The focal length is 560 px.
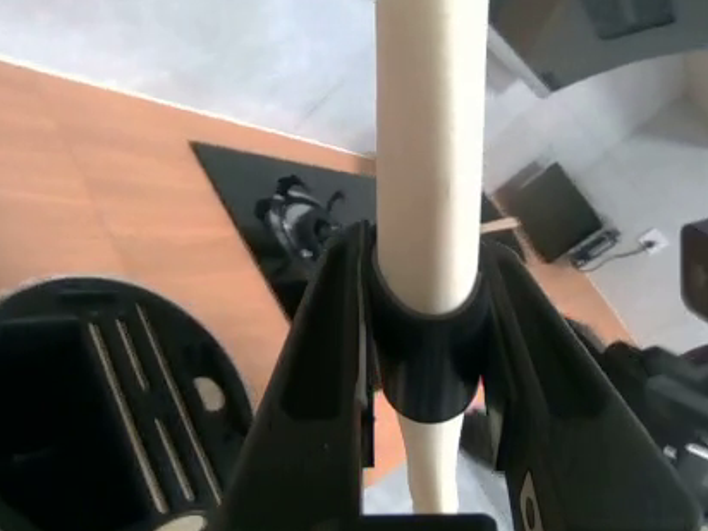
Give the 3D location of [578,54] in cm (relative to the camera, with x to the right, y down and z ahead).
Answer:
(41.0, -38.5, 98.7)

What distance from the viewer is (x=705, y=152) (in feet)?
5.689

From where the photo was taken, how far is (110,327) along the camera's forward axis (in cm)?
25.2

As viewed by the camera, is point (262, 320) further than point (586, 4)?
No

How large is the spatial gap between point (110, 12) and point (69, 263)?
33.3 cm

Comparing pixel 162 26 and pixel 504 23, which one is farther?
pixel 504 23

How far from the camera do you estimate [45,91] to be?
62.4cm

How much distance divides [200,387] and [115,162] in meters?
0.457

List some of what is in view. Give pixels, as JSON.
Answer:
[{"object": "round handle", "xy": [432, 134]}]

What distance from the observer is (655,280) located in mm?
1814

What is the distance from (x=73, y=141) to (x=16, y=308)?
447 millimetres

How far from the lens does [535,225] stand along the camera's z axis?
1.738 m

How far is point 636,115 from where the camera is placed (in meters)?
1.743

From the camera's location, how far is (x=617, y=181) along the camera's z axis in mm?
1873

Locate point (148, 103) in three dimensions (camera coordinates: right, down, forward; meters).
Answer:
(-0.276, -0.220, 0.766)

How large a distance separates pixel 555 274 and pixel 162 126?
4.247 feet

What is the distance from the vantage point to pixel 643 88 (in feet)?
5.172

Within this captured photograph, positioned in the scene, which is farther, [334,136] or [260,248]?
[334,136]
